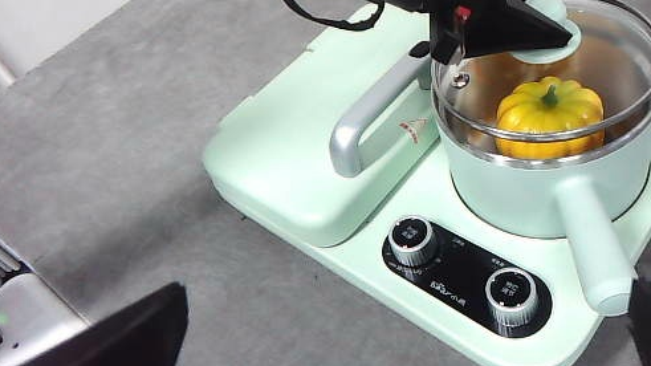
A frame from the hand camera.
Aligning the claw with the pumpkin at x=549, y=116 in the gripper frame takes 10.4 cm to the right and 5.8 cm down.
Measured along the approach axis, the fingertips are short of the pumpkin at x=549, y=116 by 31.6 cm.
